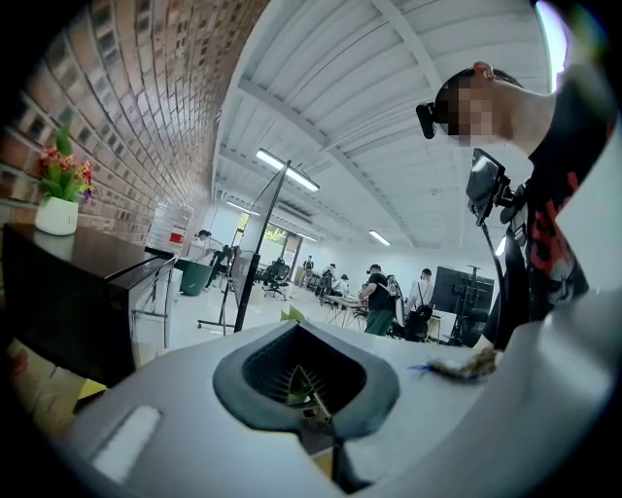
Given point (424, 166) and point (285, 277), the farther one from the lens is point (285, 277).
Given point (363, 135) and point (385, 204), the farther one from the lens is point (385, 204).
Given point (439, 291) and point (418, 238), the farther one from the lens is point (418, 238).
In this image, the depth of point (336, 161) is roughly 1.96 meters.
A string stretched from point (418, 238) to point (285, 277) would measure 4.36 meters.
